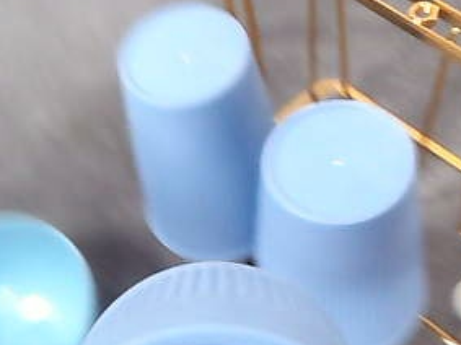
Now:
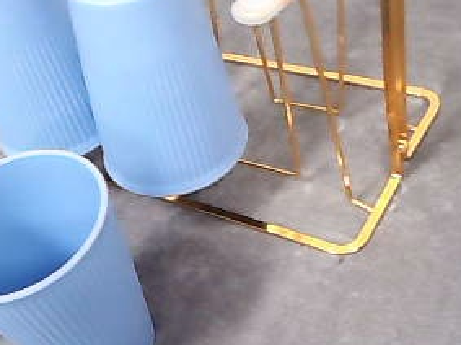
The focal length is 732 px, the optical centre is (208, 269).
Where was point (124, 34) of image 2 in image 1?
[317, 247]
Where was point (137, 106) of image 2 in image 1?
[309, 301]
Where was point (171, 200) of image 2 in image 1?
hidden
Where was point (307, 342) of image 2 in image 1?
out of view
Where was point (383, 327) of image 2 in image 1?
out of view
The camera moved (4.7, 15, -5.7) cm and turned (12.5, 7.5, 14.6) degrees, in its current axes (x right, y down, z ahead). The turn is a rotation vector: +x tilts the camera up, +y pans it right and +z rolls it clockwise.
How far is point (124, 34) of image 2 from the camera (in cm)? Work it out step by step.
Same point in image 1: (317, 247)
Lens distortion: small
Corrected for the turn = (317, 247) rotated by (-12.5, -7.5, -14.6) degrees = (233, 391)
Parallax in y = 391 - 34 = 357 px
Pixels from centre = 391 - 269 = 122 px
Depth = (focal length * move down - pixels from centre * move ahead) / parallax = (732 * 15 - 122 * (-5.7)) / 357 = (10980 - (-695.4)) / 357 = 11675.4 / 357 = 32.7 cm
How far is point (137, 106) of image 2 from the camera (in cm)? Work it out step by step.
Same point in image 1: (309, 301)
Lens distortion: small
Corrected for the turn = (309, 301) rotated by (-12.5, -7.5, -14.6) degrees = (240, 447)
Parallax in y = 447 - 106 = 341 px
Pixels from centre = 447 - 269 = 178 px
Depth = (focal length * move down - pixels from centre * move ahead) / parallax = (732 * 15 - 178 * (-5.7)) / 341 = (10980 - (-1014.6)) / 341 = 11994.6 / 341 = 35.2 cm
